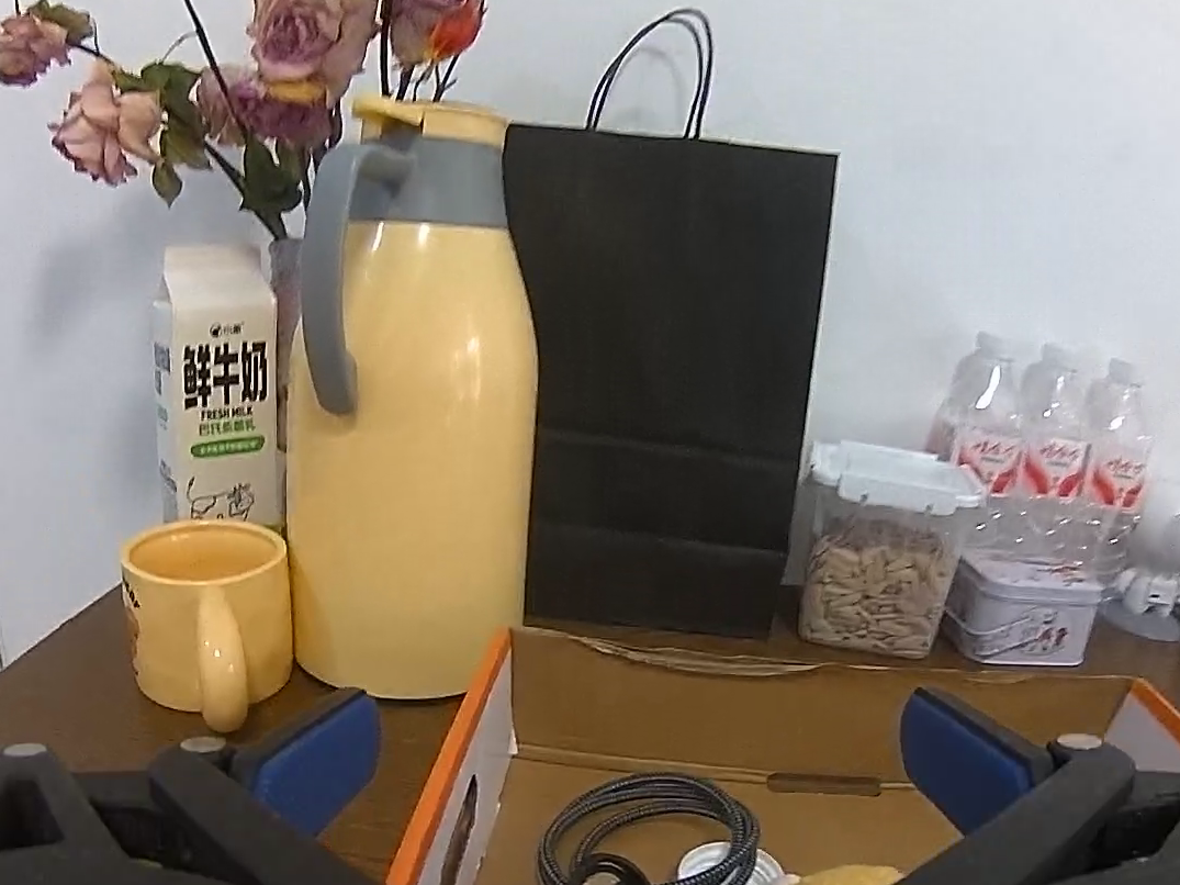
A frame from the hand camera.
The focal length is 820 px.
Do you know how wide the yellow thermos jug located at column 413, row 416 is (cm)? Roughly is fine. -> 13 cm
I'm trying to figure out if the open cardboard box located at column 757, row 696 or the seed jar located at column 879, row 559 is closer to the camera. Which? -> The open cardboard box
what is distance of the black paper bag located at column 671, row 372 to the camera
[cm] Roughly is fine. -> 53 cm
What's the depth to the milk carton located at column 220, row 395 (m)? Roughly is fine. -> 0.47 m
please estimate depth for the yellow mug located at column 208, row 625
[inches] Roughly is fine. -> 14 in
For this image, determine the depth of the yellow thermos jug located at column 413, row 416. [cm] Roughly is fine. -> 39 cm
